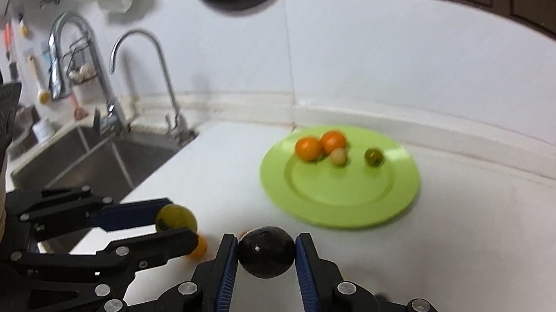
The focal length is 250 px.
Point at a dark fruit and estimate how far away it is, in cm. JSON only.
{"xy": [265, 252], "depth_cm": 11.0}
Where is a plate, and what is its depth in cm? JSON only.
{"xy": [356, 195], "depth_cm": 30.2}
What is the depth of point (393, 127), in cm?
38.3
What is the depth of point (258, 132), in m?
0.48
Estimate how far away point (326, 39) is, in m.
0.36
